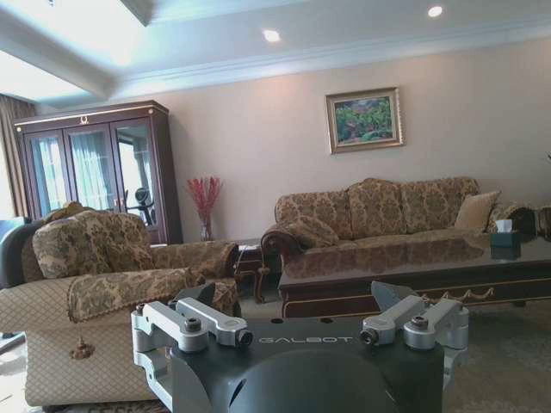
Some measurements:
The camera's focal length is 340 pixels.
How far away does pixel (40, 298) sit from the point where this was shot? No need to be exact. About 1.47 m.
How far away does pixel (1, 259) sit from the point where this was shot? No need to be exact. About 1.53 m.
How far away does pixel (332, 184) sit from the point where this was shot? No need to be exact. About 3.69 m.
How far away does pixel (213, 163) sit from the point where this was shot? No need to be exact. About 3.77 m.
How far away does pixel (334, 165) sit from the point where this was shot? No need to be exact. About 3.68 m.
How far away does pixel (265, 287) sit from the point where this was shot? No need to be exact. About 3.40 m.
